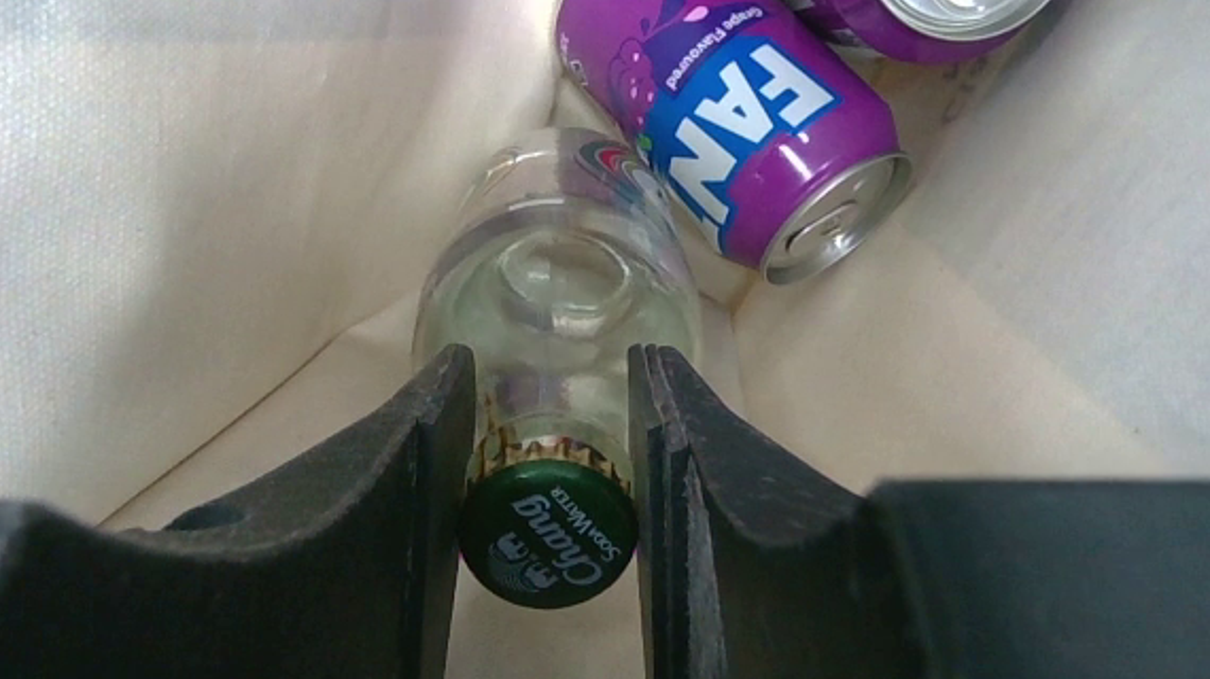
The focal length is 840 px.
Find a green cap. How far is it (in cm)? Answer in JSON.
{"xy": [548, 516], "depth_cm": 11.8}
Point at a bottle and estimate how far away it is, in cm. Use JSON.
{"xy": [563, 272], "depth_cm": 16.7}
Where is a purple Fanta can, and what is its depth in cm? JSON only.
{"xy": [765, 134], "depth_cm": 21.2}
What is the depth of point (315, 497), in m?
0.079
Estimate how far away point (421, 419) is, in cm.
10.5
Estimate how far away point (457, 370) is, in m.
0.128
